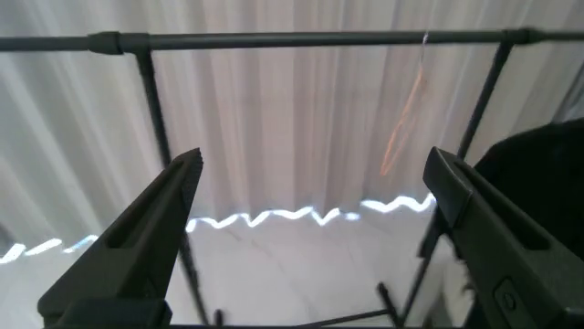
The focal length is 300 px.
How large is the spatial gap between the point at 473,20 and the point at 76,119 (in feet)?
5.268

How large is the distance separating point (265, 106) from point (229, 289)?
822mm

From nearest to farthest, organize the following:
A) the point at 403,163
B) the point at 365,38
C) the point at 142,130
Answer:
the point at 365,38 → the point at 142,130 → the point at 403,163

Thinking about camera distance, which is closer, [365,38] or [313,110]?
[365,38]

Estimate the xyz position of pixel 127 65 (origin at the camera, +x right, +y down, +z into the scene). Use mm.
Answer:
(-583, -363, 1063)

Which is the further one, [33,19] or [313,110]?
[313,110]

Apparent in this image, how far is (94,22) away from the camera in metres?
0.943

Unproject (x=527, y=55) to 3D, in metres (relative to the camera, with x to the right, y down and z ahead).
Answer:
(0.972, -0.449, 1.189)

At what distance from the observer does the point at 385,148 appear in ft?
5.031

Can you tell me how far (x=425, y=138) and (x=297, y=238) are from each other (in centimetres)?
85.2

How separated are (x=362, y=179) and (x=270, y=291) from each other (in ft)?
2.483

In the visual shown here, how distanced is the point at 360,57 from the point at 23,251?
1.792 metres

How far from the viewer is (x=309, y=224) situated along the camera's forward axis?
5.330 feet

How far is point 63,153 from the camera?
3.956 feet

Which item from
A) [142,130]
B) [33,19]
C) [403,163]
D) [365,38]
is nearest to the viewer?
[365,38]

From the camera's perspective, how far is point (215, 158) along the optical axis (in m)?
1.393

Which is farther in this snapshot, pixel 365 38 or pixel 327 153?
pixel 327 153

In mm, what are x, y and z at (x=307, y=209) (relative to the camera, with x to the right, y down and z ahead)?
(105, 252, 1705)

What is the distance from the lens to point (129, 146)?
1.270 metres

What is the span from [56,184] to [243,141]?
2.741 feet

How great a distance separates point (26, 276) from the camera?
130.8 centimetres

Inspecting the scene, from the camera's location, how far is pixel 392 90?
132.1cm

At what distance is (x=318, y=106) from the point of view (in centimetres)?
132.1
